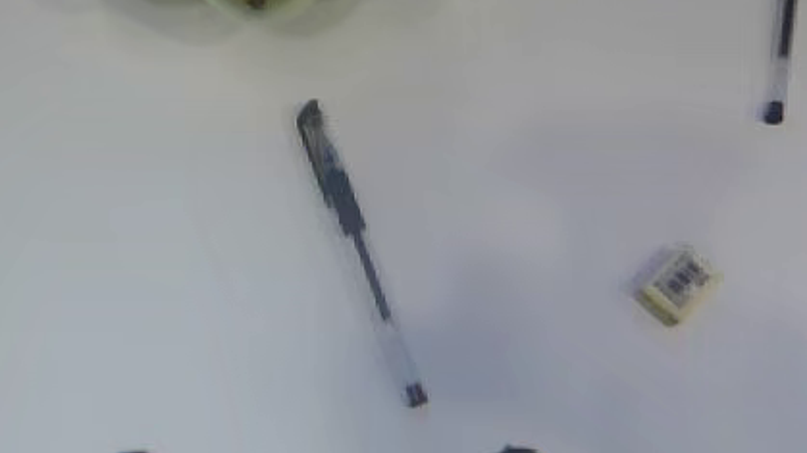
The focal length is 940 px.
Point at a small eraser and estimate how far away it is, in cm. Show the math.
Pixel: (675, 282)
Edge pixels: (655, 313), (702, 259)
Apparent size = √((702 - 655)² + (313 - 259)²) = 72 px
Physical size ≈ 3.4 cm
Depth = focal length × physical size / apparent size = 940 × 3.4 / 72 = 44.4 cm
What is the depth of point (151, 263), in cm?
42.0
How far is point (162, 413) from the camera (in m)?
0.399
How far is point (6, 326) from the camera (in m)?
0.406
